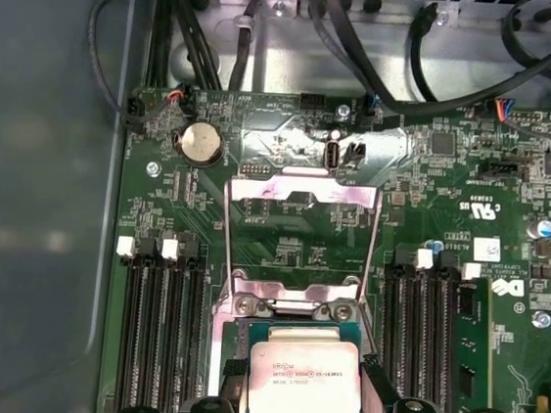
### Give me the depth of the cpu cover located at (303, 185). Use cm. Roughly is fine. Tell me briefly.
15 cm.

### Give me the depth of the point at (49, 324). Use cm. Roughly is fine. Tell me briefly.
15 cm.

### Give me the depth of the point at (110, 362). Use cm. Roughly is fine. Tell me briefly.
18 cm.

### Give me the depth of the point at (176, 320). Use cm. Roughly is fine. Tell me briefly.
18 cm.

### Give me the depth of the point at (393, 192). Use cm. Roughly is fine. Tell me briefly.
19 cm.

### Give me the depth of the point at (344, 68). Use cm. Roughly is fine. Tell me briefly.
22 cm.

### The point at (442, 352) — depth (cm)? Roughly is fine. Tell me briefly.
It's about 18 cm away.

